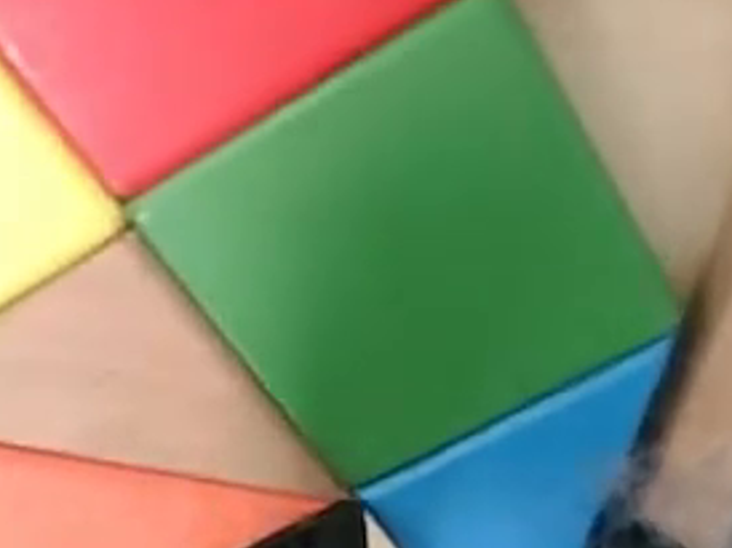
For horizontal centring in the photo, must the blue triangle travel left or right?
left
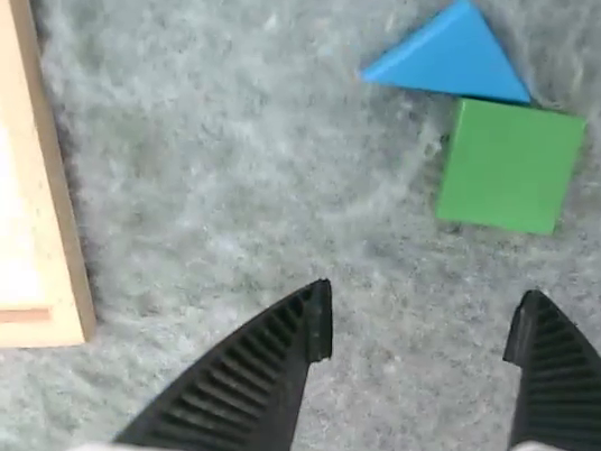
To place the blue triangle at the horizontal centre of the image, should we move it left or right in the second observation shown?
left
